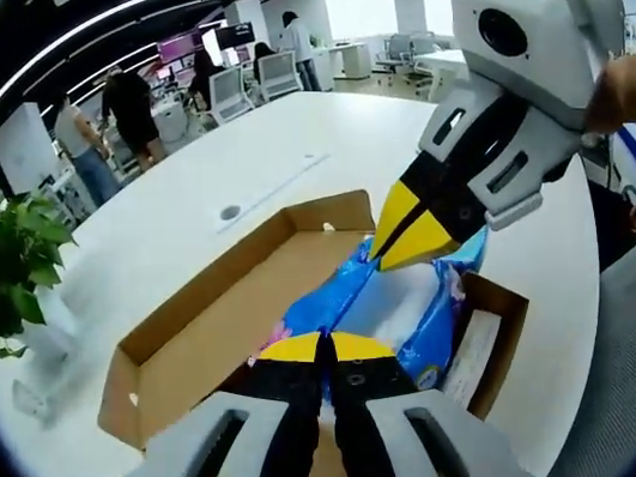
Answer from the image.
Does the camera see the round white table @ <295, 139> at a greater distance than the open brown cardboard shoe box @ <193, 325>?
yes

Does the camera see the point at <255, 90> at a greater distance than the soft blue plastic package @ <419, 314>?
yes

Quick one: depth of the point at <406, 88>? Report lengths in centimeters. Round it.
I'd estimate 335 cm.

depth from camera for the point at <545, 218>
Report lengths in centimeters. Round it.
That's 29 cm.

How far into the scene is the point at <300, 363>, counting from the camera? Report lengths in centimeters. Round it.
Looks like 8 cm.

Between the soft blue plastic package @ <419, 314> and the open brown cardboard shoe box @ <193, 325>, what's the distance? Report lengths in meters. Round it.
Best guess: 0.25 m.

